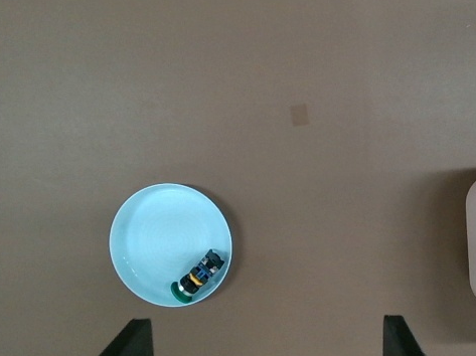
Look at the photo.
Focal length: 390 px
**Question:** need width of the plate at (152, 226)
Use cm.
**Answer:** 18.3 cm

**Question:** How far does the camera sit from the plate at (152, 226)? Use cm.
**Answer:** 58.7 cm

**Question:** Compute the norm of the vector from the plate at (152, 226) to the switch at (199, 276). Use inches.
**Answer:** 4.3 in

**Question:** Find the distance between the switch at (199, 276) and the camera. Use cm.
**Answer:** 55.1 cm

